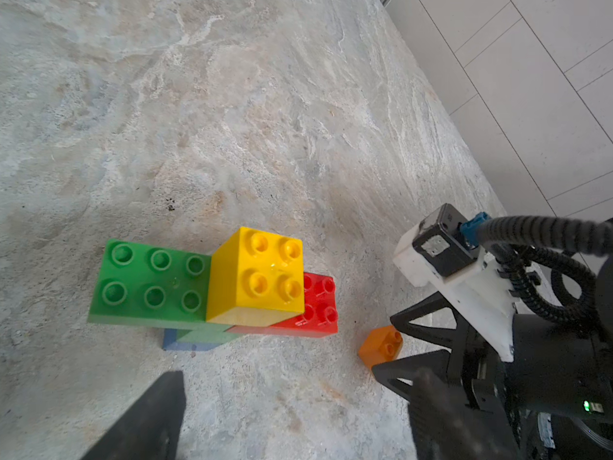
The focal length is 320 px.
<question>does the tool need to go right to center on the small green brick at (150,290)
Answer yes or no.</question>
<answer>No</answer>
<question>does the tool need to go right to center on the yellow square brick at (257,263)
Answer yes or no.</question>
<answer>No</answer>
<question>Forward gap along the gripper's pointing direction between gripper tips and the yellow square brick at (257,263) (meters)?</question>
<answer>0.044 meters</answer>
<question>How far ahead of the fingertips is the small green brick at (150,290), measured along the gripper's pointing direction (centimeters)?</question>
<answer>4.5 centimeters</answer>
